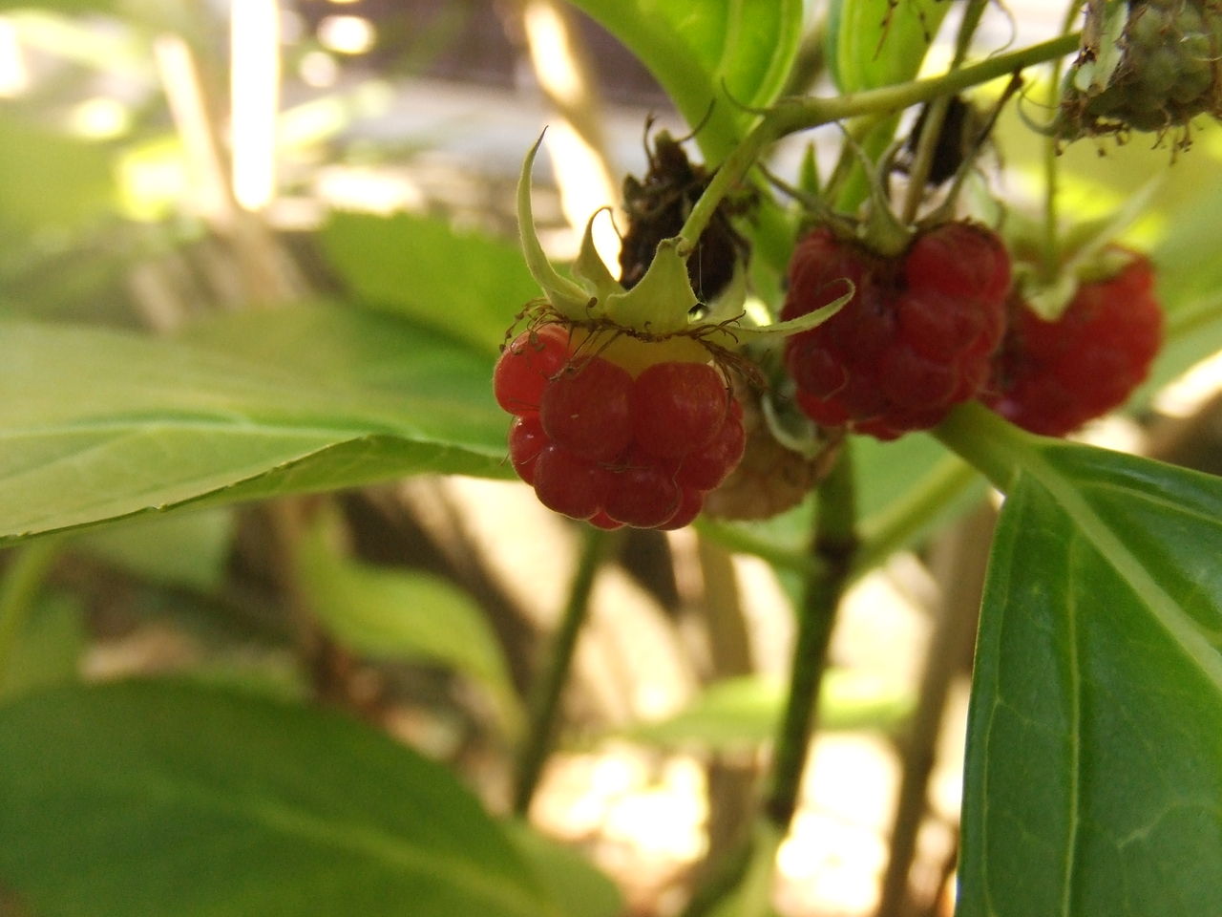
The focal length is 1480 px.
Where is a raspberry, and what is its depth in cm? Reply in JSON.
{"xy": [619, 426], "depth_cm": 9.1}
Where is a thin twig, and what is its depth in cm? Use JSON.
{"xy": [815, 637], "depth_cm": 13.1}
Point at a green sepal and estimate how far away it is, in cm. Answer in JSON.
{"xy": [649, 293], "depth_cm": 8.7}
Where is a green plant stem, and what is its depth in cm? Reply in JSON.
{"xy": [852, 108], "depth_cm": 9.2}
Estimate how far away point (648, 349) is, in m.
0.092
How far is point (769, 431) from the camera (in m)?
0.107
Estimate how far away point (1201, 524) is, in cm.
9.5
